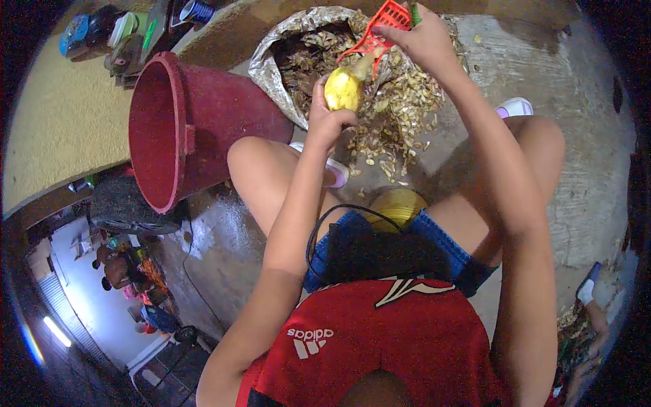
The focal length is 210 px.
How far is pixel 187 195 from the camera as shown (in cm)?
119.0

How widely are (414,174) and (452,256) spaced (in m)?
0.463

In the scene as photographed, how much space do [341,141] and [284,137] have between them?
208 mm

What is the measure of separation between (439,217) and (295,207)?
2.052ft

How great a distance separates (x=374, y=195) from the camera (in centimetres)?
77.6

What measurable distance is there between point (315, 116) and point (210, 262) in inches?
55.60

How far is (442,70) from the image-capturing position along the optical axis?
171 mm

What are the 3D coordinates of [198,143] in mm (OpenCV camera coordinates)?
(-723, -335, 1017)

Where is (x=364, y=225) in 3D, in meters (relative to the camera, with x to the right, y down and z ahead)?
(0.078, 0.045, 0.403)

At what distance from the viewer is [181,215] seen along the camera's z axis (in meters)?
1.273

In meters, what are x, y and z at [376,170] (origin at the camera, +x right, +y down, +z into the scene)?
(0.189, -0.114, 0.740)

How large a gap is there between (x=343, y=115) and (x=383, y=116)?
438mm

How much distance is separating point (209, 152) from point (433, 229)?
3.705 ft

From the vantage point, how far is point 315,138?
0.975 feet

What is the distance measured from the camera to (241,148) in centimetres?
36.6

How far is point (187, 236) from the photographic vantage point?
132.3 centimetres

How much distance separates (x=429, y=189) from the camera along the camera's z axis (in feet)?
2.280

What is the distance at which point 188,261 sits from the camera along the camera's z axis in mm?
1452
